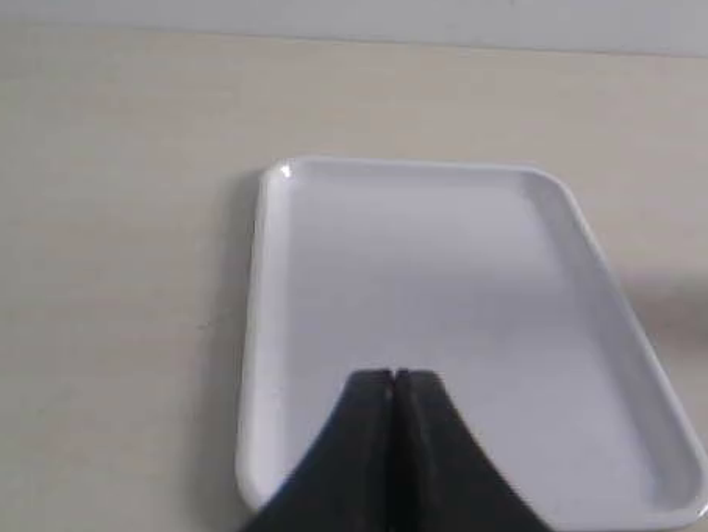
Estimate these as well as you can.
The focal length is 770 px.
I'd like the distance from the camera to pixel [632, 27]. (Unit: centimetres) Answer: ~69.2 centimetres
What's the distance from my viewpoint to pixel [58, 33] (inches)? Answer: ~24.5 inches
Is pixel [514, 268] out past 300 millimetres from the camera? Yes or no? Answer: Yes
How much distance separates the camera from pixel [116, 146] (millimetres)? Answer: ~497 millimetres
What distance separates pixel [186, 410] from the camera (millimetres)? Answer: ~337 millimetres
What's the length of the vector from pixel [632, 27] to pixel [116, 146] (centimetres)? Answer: ~47.4 centimetres
